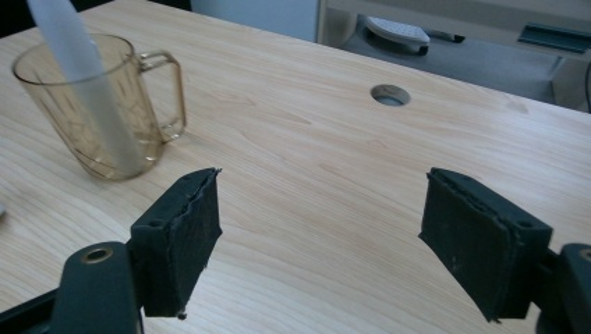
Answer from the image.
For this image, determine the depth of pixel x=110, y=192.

Pixel x=110, y=192 has a depth from the camera of 25.8 cm.

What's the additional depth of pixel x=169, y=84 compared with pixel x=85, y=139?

The front-to-back separation from pixel x=85, y=139 back to pixel x=169, y=84 is 15.1 cm.

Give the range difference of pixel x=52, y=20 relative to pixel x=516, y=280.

Seen from the camera, pixel x=52, y=20 lies further off than pixel x=516, y=280 by about 11.0 cm.

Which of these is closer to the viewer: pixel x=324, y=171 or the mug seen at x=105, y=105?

In the depth comparison of pixel x=324, y=171 and the mug seen at x=105, y=105, the closer one is the mug seen at x=105, y=105.

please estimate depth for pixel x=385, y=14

In this image, the depth of pixel x=385, y=14 is roughly 125.4 cm.

